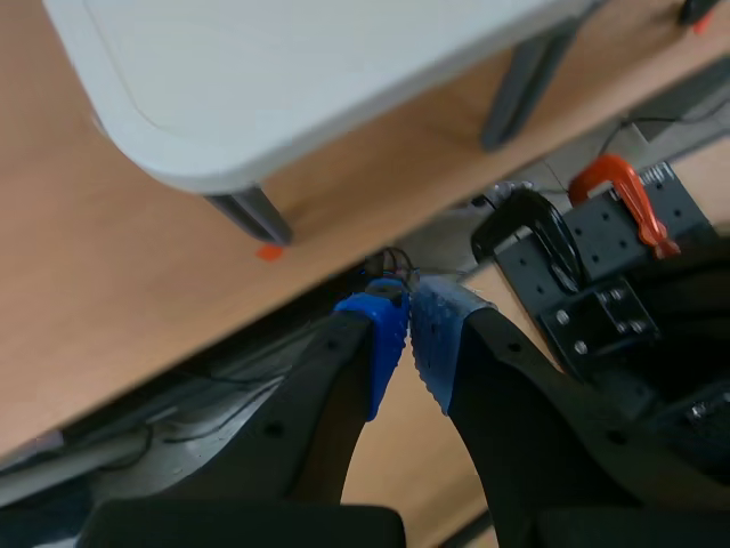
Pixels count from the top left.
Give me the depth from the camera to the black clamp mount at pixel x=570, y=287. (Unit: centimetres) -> 40.1 centimeters
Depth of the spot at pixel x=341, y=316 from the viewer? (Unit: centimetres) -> 10.6 centimeters
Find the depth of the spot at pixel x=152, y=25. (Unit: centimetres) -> 25.0 centimeters
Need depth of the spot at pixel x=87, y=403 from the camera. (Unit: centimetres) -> 43.2 centimeters
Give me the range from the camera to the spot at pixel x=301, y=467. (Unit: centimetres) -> 6.3 centimeters
